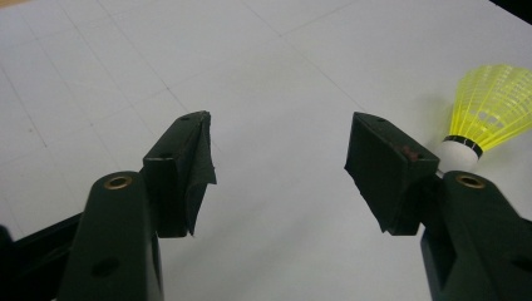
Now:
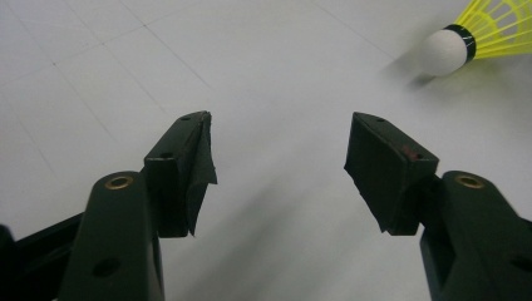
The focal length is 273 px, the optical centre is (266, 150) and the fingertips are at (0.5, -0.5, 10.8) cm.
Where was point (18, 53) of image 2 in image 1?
[62, 113]
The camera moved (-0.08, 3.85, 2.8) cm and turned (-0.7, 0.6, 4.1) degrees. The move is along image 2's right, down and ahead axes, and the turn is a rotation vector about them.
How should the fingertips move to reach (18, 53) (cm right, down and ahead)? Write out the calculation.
In image 1: (62, 113)
Lens distortion: small
Corrected for the turn = (62, 113) rotated by (0.7, -0.6, -4.1) degrees = (55, 124)
Parallax in y = 124 - 53 = 71 px
Pixels from centre = 124 - 150 = -26 px
Depth = (focal length * move down - pixels from centre * move ahead) / parallax = (273 * 3.85 - (-26) * 2.8) / 71 = (1051.05 - (-72.8)) / 71 = 1123.85 / 71 = 15.8 cm
Right of the camera ~ -14.5 cm
Down from the camera ~ -5.7 cm
Offset = (right, down, depth) - fingertips = (-14.5, -5.7, 15.8) - (0.5, -0.5, 10.8) = (-15.0, -5.2, 5.0) cm
Between the fingers? no
